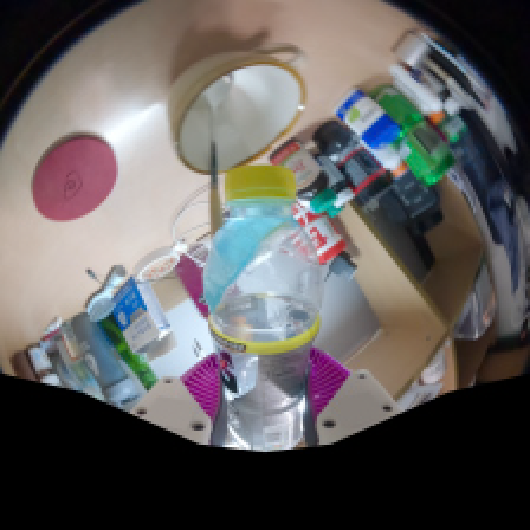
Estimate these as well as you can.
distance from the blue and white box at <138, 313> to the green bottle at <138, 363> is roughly 15 cm
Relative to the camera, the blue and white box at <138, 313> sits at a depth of 35 cm.
